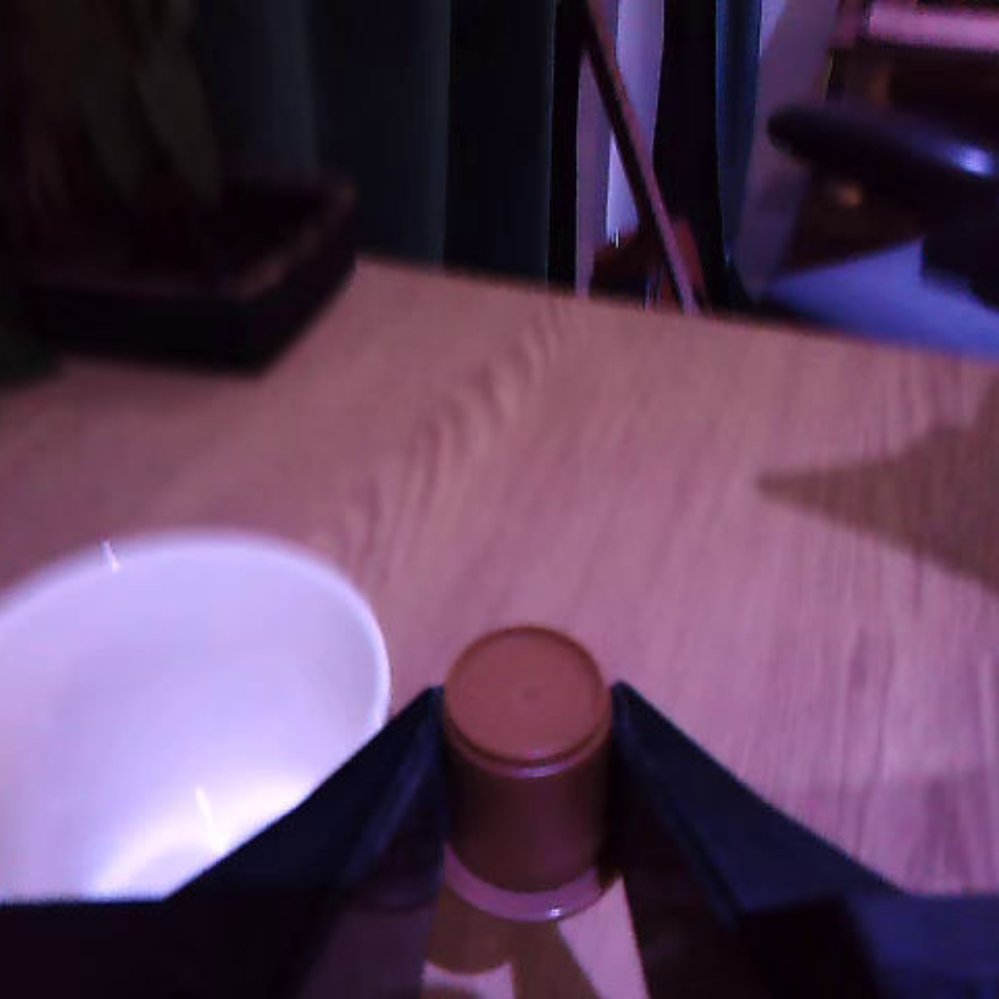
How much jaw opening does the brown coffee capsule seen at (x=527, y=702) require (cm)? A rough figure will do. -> 2 centimetres or so.
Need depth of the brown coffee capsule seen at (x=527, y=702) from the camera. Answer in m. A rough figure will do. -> Roughly 0.11 metres from the viewpoint.
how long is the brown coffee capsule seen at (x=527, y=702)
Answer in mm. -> About 37 millimetres.
